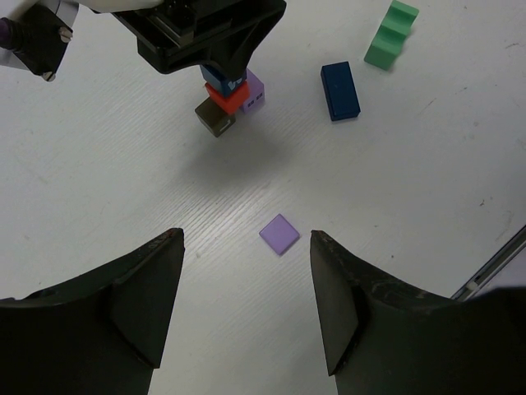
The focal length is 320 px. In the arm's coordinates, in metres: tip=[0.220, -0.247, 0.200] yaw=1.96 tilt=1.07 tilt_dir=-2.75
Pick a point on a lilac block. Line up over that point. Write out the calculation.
Lilac block: at (280, 234)
Where the gripper would land: (254, 251)
Gap right in the picture ≈ 0.027 m
Gap up in the picture ≈ 0.016 m
Picture right, in the arm's axes = (cos(yaw), sin(yaw)) = (cos(1.96), sin(1.96)) = (-0.379, 0.925)
Picture up, in the arm's axes = (-sin(yaw), cos(yaw)) = (-0.925, -0.379)
Move = gap right * picture right + gap up * picture up = 0.027 * (-0.379, 0.925) + 0.016 * (-0.925, -0.379) = (-0.025, 0.019) m
Goal = tip + move = (0.220, -0.247) + (-0.025, 0.019) = (0.195, -0.228) m
Length of the move = sqrt((-0.025)^2 + 0.019^2) = 0.031 m
Already lined up (within 0.02 m)? 0.031 >= 0.02, so no
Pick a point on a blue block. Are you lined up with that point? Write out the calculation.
Blue block: at (337, 77)
Where the gripper would land: (254, 251)
Gap right in the picture ≈ 0.089 m
Gap up in the picture ≈ 0.183 m
Picture right, in the arm's axes = (cos(yaw), sin(yaw)) = (cos(1.96), sin(1.96)) = (-0.379, 0.925)
Picture up, in the arm's axes = (-sin(yaw), cos(yaw)) = (-0.925, -0.379)
Move = gap right * picture right + gap up * picture up = 0.089 * (-0.379, 0.925) + 0.183 * (-0.925, -0.379) = (-0.203, 0.013) m
Goal = tip + move = (0.220, -0.247) + (-0.203, 0.013) = (0.017, -0.234) m
Length of the move = sqrt((-0.203)^2 + 0.013^2) = 0.203 m
Lined up (within 0.02 m)? 0.203 >= 0.02, so no
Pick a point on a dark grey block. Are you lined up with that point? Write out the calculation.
Dark grey block: at (214, 118)
Where the gripper would land: (254, 251)
Gap right in the picture ≈ -0.040 m
Gap up in the picture ≈ 0.132 m
Picture right, in the arm's axes = (cos(yaw), sin(yaw)) = (cos(1.96), sin(1.96)) = (-0.379, 0.925)
Picture up, in the arm's axes = (-sin(yaw), cos(yaw)) = (-0.925, -0.379)
Move = gap right * picture right + gap up * picture up = -0.040 * (-0.379, 0.925) + 0.132 * (-0.925, -0.379) = (-0.107, -0.087) m
Goal = tip + move = (0.220, -0.247) + (-0.107, -0.087) = (0.113, -0.334) m
Length of the move = sqrt((-0.107)^2 + (-0.087)^2) = 0.138 m
Lined up (within 0.02 m)? 0.138 >= 0.02, so no
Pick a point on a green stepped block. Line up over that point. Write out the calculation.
Green stepped block: at (384, 51)
Where the gripper would land: (254, 251)
Gap right in the picture ≈ 0.136 m
Gap up in the picture ≈ 0.205 m
Picture right, in the arm's axes = (cos(yaw), sin(yaw)) = (cos(1.96), sin(1.96)) = (-0.379, 0.925)
Picture up, in the arm's axes = (-sin(yaw), cos(yaw)) = (-0.925, -0.379)
Move = gap right * picture right + gap up * picture up = 0.136 * (-0.379, 0.925) + 0.205 * (-0.925, -0.379) = (-0.241, 0.048) m
Goal = tip + move = (0.220, -0.247) + (-0.241, 0.048) = (-0.021, -0.199) m
Length of the move = sqrt((-0.241)^2 + 0.048^2) = 0.246 m
Already lined up (within 0.02 m)? 0.246 >= 0.02, so no
